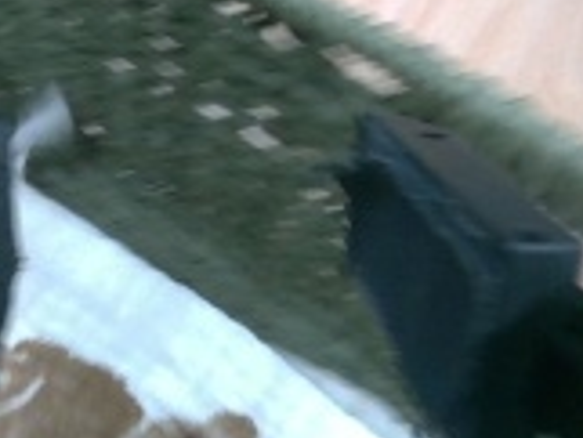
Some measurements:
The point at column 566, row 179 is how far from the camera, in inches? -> Around 4.9 in
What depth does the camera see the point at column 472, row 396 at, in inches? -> Around 3.4 in
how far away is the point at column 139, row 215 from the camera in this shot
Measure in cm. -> Around 23.1 cm
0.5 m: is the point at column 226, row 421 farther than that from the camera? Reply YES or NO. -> NO
